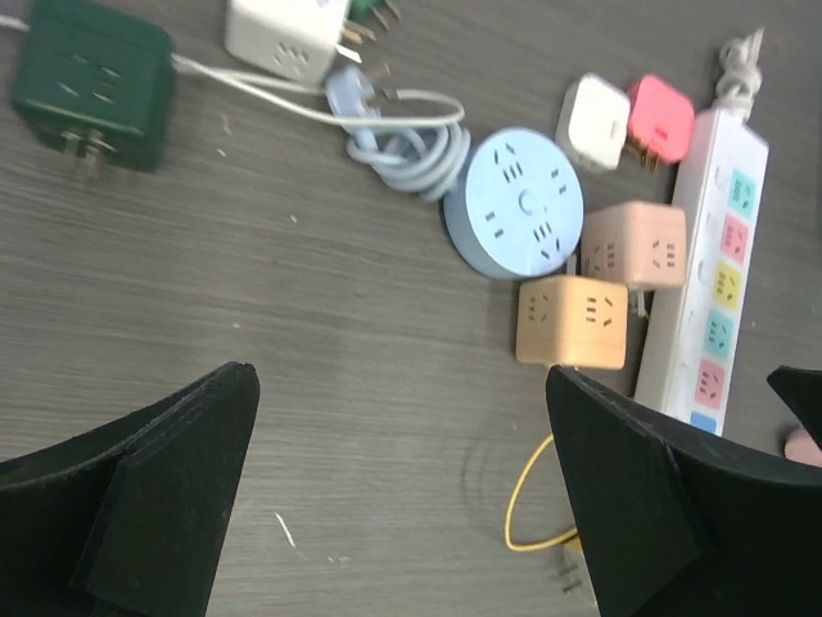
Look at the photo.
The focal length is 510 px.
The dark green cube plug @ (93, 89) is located 19 centimetres from the end effector's fingertips.
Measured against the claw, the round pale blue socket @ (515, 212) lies right.
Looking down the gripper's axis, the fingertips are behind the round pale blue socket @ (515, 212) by 18 centimetres.
